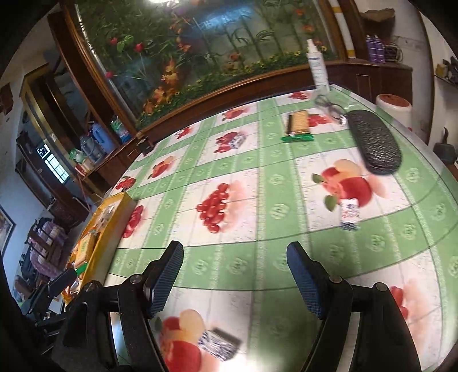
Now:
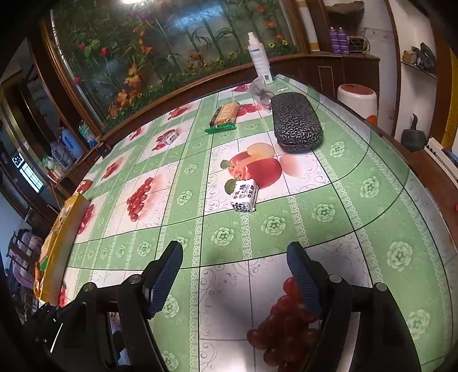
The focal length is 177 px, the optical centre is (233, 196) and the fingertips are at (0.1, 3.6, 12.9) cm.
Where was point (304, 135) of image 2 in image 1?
[392, 160]
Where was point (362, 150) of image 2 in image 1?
[433, 179]
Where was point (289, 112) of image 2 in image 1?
[375, 134]
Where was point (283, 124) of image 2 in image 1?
[374, 146]
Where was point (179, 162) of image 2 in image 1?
[258, 170]
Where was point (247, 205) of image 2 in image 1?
[355, 224]
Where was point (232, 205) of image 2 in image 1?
[341, 223]
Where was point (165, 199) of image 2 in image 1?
[253, 210]
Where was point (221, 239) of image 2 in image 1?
[333, 256]
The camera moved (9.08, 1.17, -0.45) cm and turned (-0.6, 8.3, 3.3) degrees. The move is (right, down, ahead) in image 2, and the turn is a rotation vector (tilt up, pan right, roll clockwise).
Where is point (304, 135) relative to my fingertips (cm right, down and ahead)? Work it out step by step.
Match in image 1: (392, 160)
Lens distortion: too large to triangulate
Estimated depth ~ 17.9 cm
Right of the camera ~ 8.0 cm
Down from the camera ~ -7.0 cm
From the fingertips = (right, down, depth) - fingertips = (8.0, -7.0, 17.9) - (0.1, 3.6, 12.9) = (7.9, -10.6, 5.0) cm
Between the fingers? no
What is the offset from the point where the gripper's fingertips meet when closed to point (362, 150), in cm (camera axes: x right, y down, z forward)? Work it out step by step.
Match in image 1: (433, 179)
Lens distortion: too large to triangulate
Estimated depth ~ 13.9 cm
Right of the camera ~ 13.0 cm
Down from the camera ~ -4.7 cm
From the fingertips = (right, down, depth) - fingertips = (13.0, -4.7, 13.9) - (0.1, 3.6, 12.9) = (12.9, -8.3, 1.0) cm
Between the fingers? no
